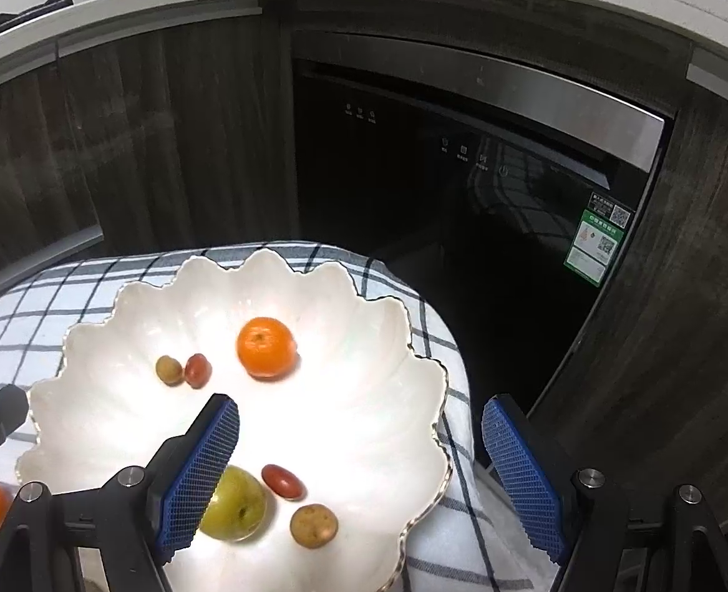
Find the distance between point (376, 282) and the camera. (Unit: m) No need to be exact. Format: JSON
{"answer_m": 0.38}
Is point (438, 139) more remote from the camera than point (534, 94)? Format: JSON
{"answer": true}
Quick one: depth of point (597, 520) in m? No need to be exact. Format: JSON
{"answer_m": 0.06}
